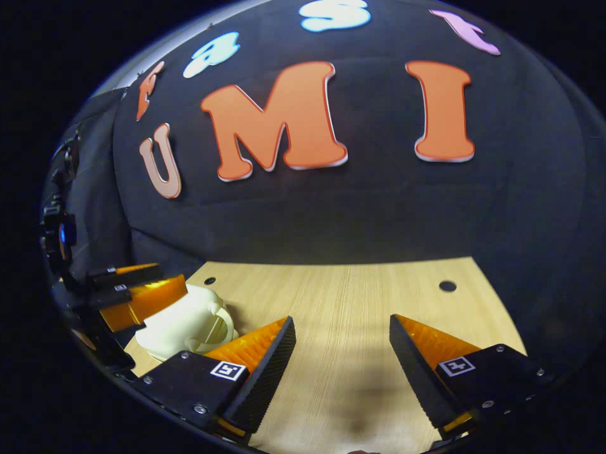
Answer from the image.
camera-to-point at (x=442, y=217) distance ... 465 millimetres.
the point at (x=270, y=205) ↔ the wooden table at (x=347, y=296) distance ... 357 millimetres.
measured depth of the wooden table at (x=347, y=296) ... 516 millimetres.
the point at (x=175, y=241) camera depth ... 763 millimetres.
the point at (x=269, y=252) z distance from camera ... 684 millimetres.
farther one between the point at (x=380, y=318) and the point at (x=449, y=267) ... The point at (x=449, y=267).
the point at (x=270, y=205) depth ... 565 millimetres.
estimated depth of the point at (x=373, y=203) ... 494 millimetres.
